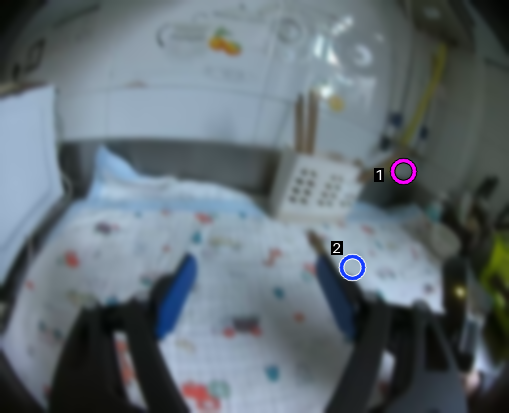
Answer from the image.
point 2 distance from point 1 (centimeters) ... 48.3
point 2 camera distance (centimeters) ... 29.9
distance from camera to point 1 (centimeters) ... 54.0
